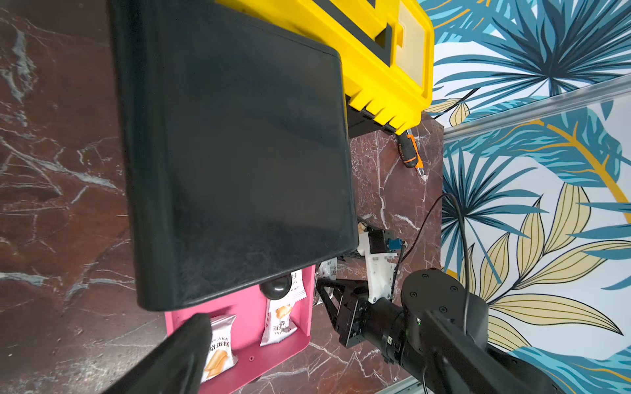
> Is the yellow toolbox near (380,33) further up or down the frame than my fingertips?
up
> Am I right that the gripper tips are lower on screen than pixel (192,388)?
no
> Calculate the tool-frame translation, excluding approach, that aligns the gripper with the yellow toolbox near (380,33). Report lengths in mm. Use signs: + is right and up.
(88, 137)
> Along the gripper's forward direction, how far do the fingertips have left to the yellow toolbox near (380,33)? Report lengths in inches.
11.5
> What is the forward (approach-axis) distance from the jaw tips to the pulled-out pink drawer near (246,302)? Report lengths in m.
0.138
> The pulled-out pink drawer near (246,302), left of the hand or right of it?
left
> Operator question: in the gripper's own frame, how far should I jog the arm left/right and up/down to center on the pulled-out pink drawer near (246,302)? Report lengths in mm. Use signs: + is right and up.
(-89, -161)
